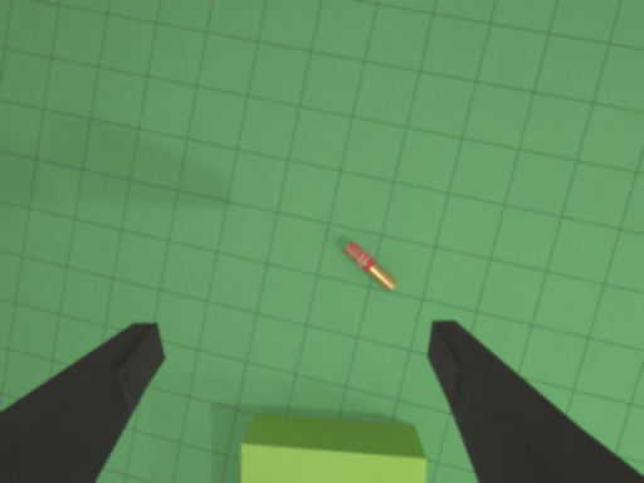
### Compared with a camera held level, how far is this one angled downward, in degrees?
84

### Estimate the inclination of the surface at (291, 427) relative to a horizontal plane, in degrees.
90

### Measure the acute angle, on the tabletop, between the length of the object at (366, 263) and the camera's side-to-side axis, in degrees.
42

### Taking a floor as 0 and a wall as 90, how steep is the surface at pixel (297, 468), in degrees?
0

